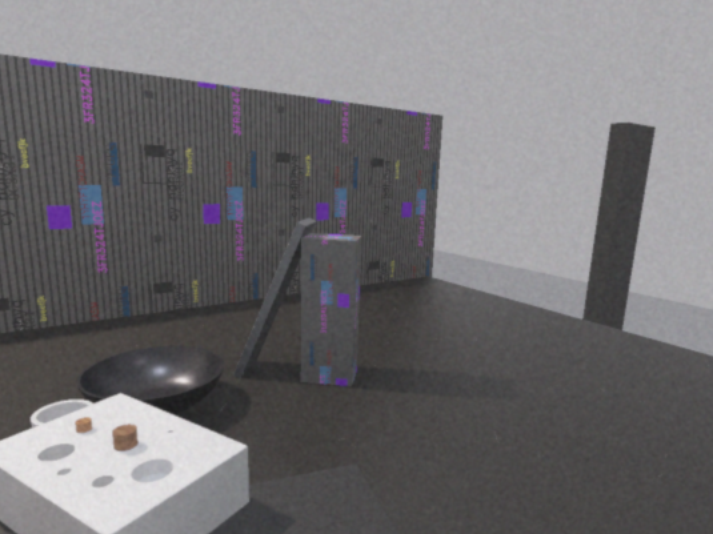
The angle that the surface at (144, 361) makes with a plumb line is 30°.
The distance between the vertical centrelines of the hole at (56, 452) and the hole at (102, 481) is 6 cm.
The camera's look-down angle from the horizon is 11°.
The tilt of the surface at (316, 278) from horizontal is 90°.
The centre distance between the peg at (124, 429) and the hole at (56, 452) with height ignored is 5 cm.
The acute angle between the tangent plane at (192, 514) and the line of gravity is 0°.
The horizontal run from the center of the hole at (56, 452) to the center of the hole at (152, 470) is 8 cm.
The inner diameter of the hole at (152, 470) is 3 cm.
